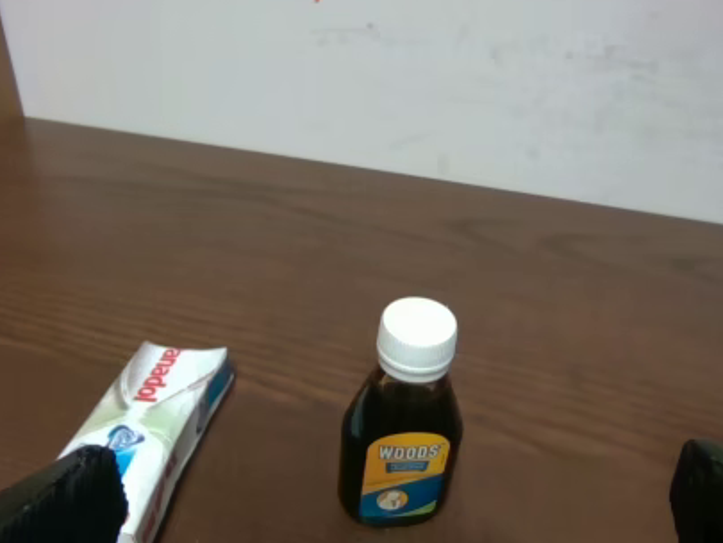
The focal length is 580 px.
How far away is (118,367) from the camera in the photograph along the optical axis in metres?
0.347

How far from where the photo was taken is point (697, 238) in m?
0.539

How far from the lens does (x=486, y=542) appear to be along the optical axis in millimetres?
264

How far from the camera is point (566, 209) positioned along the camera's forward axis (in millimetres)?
573

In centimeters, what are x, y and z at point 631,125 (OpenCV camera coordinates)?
(25.6, -13.8, 53.7)

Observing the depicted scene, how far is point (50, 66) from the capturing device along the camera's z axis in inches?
25.36

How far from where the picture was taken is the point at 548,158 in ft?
1.870

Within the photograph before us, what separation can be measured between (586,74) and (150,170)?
0.428 meters

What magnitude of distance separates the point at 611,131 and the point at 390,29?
0.232 metres

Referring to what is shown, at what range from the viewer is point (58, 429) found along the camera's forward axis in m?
0.306

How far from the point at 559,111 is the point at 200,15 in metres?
0.364

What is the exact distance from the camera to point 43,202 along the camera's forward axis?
1.680 ft

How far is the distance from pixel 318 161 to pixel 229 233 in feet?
0.585

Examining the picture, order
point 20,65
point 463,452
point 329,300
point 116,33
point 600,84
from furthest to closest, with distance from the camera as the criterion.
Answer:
point 20,65 → point 116,33 → point 600,84 → point 329,300 → point 463,452

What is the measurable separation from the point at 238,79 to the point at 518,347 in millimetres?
404

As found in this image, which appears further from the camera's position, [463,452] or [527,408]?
[527,408]

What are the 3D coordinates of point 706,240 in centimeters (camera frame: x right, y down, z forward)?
(32.9, -3.0, 53.7)

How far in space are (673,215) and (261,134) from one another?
0.437 metres

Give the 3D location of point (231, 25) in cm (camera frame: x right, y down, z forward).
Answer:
(-12.8, -24.3, 57.5)

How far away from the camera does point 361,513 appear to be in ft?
0.868

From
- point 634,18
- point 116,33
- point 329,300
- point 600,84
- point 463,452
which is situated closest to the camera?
point 463,452

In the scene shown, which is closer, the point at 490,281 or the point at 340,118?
the point at 490,281

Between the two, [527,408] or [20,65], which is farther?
[20,65]
